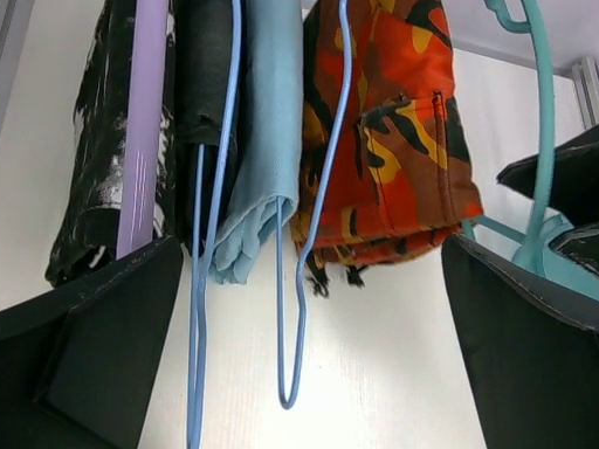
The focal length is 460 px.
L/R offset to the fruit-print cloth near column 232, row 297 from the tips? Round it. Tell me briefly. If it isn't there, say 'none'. none
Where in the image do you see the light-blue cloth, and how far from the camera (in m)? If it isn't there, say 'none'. column 270, row 104, 0.35 m
